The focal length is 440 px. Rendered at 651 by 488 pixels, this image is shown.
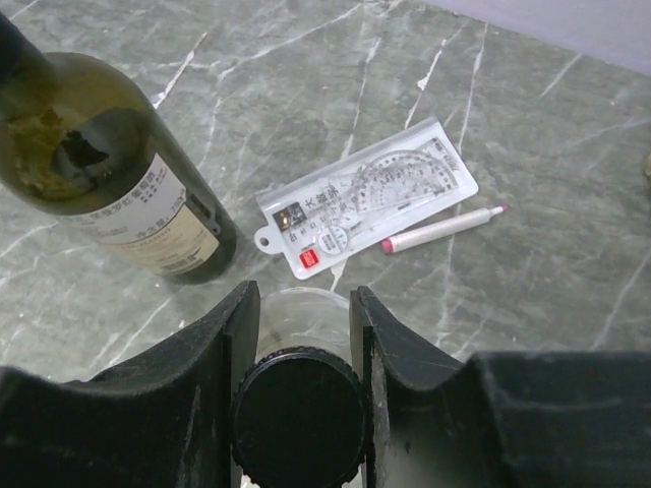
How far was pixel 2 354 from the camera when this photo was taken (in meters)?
0.356

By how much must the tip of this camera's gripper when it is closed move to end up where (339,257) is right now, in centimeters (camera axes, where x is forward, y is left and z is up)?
(21.6, -1.7, 0.7)

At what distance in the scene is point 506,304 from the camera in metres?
0.353

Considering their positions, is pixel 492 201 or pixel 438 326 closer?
pixel 438 326

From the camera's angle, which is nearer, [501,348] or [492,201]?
[501,348]

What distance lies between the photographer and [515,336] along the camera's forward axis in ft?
1.137

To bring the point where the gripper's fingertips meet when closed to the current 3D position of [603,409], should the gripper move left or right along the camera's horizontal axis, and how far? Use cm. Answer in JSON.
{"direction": "right", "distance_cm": 2.6}

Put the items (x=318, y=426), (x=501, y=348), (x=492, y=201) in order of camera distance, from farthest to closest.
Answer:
(x=492, y=201), (x=501, y=348), (x=318, y=426)

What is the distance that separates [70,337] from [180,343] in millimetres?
323

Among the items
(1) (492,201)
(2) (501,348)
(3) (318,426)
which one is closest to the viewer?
(3) (318,426)

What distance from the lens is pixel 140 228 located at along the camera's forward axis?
0.751 ft

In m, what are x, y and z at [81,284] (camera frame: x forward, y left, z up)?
(0.371, 0.206, -0.034)

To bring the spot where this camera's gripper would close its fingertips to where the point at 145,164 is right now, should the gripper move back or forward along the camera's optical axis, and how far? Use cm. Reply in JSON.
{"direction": "forward", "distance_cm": 5.0}

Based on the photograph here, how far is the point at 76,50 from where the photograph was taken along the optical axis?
439 millimetres

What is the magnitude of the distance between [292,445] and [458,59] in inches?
16.33

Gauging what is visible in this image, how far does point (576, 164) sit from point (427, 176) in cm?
13.2

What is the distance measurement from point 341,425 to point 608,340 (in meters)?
0.332

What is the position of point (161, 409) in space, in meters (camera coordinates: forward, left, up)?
(0.059, 0.022, -0.022)

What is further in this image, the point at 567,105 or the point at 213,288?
the point at 567,105

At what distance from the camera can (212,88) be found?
0.420 metres

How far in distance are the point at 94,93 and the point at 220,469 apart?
156mm

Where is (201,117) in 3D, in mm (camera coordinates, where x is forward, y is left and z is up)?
(412, 116, 119)

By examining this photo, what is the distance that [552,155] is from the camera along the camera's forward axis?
38.8cm

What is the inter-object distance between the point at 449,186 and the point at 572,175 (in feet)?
0.358

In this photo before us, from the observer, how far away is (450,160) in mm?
383

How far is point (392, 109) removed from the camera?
407 millimetres

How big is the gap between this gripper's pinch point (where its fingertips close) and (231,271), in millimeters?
231
